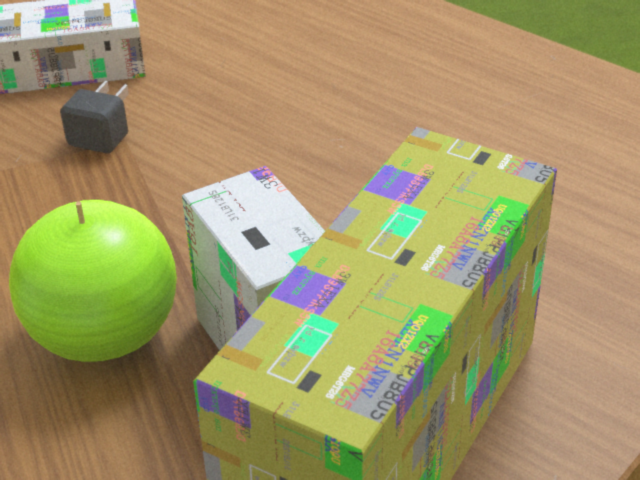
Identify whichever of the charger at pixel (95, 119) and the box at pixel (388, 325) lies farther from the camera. charger
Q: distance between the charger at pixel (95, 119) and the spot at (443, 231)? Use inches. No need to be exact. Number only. 10
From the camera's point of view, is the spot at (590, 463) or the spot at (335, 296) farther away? spot at (590, 463)
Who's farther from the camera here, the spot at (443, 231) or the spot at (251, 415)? spot at (443, 231)
